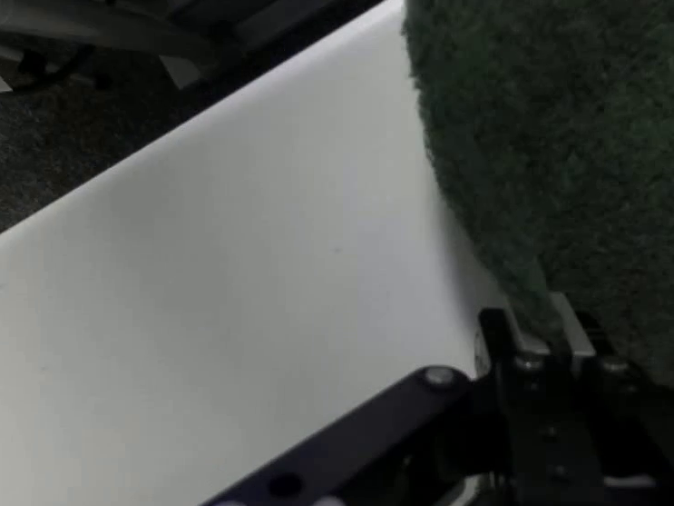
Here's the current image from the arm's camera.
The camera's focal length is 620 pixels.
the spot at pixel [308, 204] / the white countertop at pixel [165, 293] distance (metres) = 0.047
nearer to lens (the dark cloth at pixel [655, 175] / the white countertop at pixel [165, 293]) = dark cloth
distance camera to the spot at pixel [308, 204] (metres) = 0.166
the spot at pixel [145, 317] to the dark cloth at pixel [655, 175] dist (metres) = 0.140
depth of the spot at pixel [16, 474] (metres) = 0.191
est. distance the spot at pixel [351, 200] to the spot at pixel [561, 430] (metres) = 0.087
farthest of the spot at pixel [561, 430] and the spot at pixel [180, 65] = spot at pixel [180, 65]
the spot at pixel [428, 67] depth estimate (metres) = 0.149
